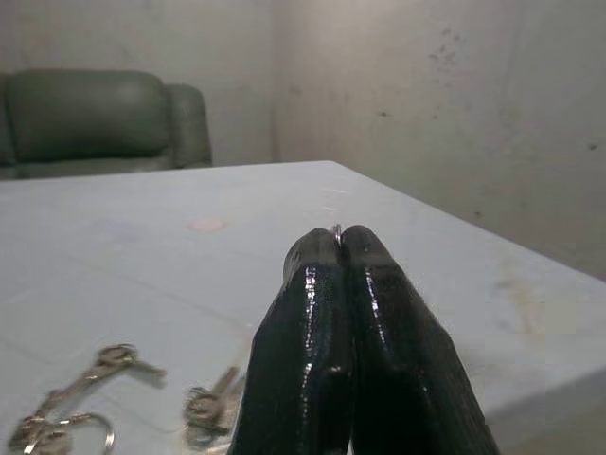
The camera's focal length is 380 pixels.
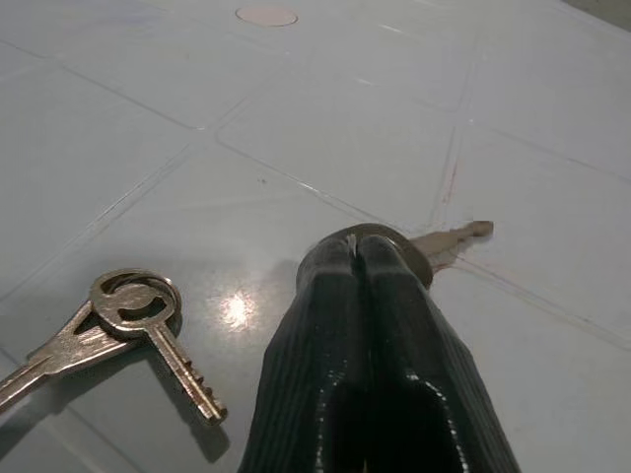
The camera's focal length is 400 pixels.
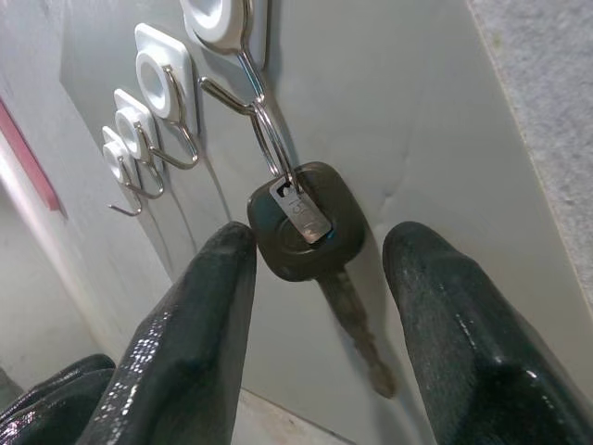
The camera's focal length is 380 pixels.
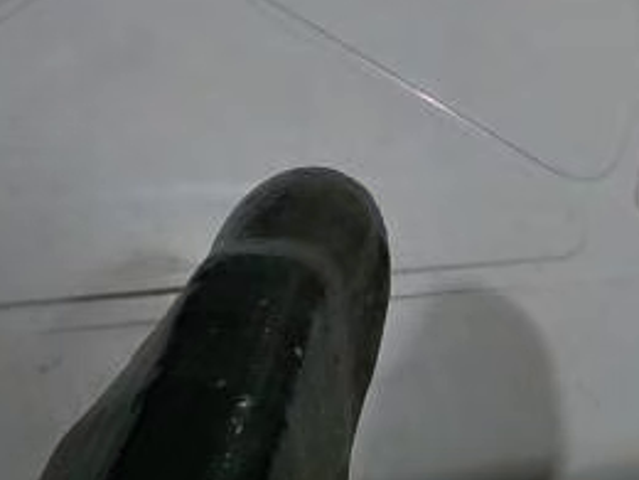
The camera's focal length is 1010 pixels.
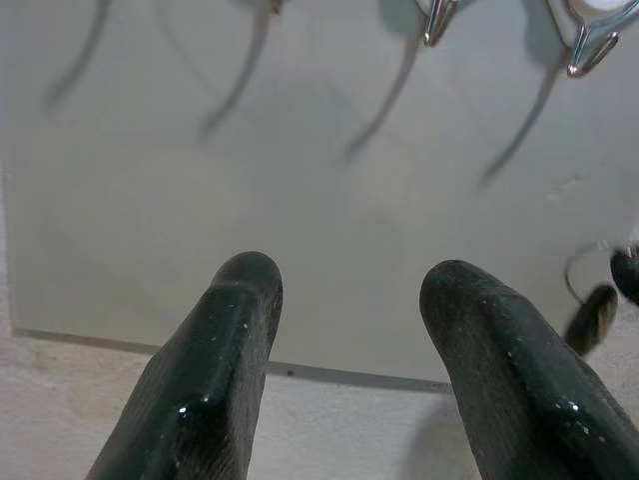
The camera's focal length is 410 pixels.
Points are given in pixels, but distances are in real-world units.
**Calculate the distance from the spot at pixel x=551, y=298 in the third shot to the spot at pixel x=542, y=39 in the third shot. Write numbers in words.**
two inches

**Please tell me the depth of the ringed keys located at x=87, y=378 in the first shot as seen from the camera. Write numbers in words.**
ten inches

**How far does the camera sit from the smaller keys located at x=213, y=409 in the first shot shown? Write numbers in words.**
nine inches

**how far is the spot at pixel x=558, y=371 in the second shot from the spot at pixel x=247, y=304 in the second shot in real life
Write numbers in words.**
four inches

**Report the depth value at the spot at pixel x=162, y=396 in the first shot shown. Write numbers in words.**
nine inches

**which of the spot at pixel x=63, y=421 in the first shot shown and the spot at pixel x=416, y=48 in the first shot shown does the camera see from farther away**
the spot at pixel x=416, y=48 in the first shot shown

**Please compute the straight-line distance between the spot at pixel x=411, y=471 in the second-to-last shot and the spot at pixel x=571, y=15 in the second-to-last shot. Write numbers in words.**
four inches

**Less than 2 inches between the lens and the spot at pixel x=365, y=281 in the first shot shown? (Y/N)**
N

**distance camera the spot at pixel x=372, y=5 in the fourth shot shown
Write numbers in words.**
eight inches

